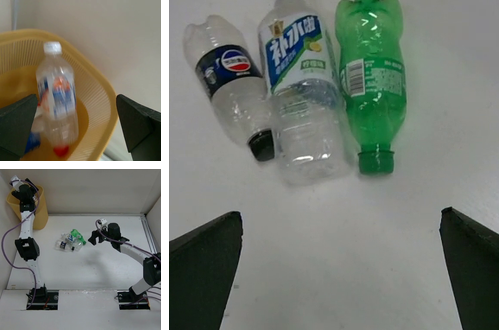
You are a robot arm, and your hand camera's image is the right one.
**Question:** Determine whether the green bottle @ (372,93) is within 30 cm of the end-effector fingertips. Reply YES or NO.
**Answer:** YES

